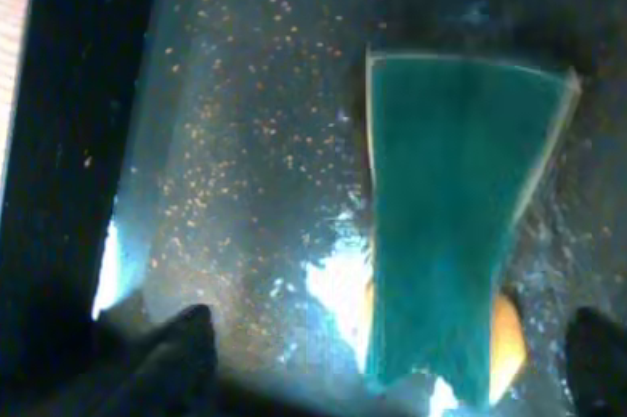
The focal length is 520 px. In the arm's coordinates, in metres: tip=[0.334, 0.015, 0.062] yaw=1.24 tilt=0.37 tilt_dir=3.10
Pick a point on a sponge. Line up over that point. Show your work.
Sponge: pixel (459, 196)
Spot straight below the gripper: (412, 235)
Gap right in the picture ≈ 0.013 m
Gap up in the picture ≈ 0.019 m
Picture right, in the arm's axes = (cos(yaw), sin(yaw)) = (cos(1.24), sin(1.24)) = (0.325, 0.946)
Picture up, in the arm's axes = (-sin(yaw), cos(yaw)) = (-0.946, 0.325)
Move = gap right · picture right + gap up · picture up = 0.013 · (0.325, 0.946) + 0.019 · (-0.946, 0.325) = (-0.014, 0.018) m
Target = tip + move = (0.334, 0.015) + (-0.014, 0.018) = (0.320, 0.033) m
Length of the move = √((-0.014)² + 0.018²) = 0.023 m
Lined up already (within 0.02 m)? 0.023 ≥ 0.02, so no
